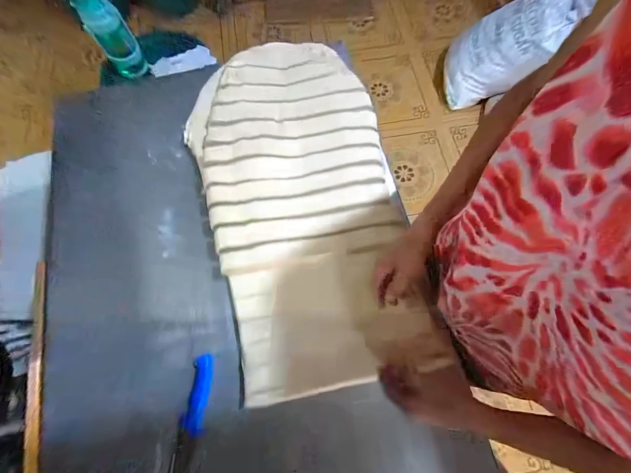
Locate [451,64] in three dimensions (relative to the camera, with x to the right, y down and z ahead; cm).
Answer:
(72.0, -91.0, 149.3)

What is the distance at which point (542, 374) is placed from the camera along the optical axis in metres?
0.359

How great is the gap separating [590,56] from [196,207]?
65.2cm

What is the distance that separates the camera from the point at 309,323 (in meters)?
0.569

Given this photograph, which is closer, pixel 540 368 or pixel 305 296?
pixel 540 368

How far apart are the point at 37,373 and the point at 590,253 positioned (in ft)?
2.997

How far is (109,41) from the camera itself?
978 millimetres

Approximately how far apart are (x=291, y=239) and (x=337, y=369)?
0.269m

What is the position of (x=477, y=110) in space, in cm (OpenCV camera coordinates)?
(93.3, -72.5, 162.5)

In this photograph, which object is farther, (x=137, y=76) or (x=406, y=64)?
(x=406, y=64)

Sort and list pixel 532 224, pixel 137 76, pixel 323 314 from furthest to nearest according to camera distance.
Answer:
pixel 137 76 > pixel 323 314 > pixel 532 224

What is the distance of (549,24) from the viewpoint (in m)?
1.176

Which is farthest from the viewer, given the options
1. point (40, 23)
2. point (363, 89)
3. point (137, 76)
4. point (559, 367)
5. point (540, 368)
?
point (40, 23)

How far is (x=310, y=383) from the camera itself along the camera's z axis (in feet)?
1.727

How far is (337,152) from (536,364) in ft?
1.663

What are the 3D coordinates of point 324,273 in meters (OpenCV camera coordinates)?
(0.019, 0.076, 0.582)

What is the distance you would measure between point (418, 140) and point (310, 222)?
1.274 metres

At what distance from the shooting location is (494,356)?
0.460 metres

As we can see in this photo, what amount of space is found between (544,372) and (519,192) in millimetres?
241

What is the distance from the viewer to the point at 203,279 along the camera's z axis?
0.628 metres

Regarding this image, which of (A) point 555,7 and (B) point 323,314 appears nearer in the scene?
(B) point 323,314

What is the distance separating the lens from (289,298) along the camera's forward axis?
1.886 ft

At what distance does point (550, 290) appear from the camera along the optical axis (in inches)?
12.18
